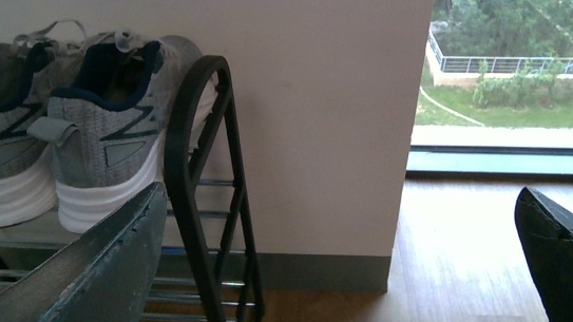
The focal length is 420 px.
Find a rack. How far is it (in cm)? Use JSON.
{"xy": [205, 296], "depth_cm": 40.6}
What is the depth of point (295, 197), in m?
0.632
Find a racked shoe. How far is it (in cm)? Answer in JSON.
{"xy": [103, 124], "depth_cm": 26.1}
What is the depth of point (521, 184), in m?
0.990
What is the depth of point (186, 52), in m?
0.413
